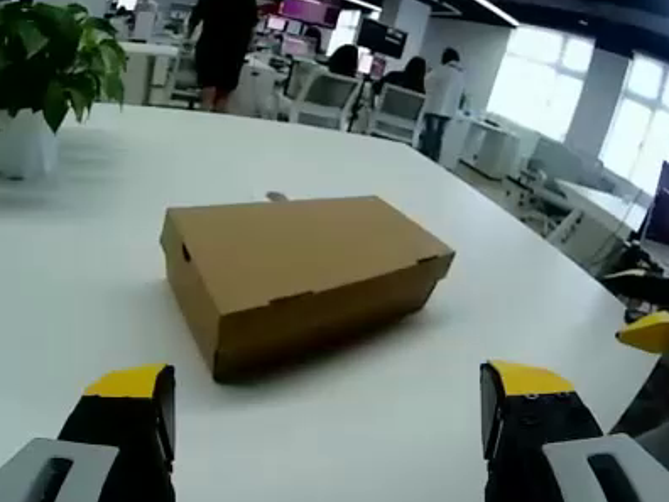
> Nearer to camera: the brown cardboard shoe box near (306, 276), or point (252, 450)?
The closer one is point (252, 450).
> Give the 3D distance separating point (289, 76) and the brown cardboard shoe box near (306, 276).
roughly 350.6 cm
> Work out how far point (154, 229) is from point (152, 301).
About 14.6 cm, straight-line.
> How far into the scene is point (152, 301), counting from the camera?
Its depth is about 34.2 cm.
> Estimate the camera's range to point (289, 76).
It's about 329.7 cm away.
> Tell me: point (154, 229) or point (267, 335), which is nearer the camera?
Point (267, 335) is the nearer one.
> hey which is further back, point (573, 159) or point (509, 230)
My answer is point (573, 159).
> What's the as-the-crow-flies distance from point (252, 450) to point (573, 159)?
Looks like 523.2 cm.
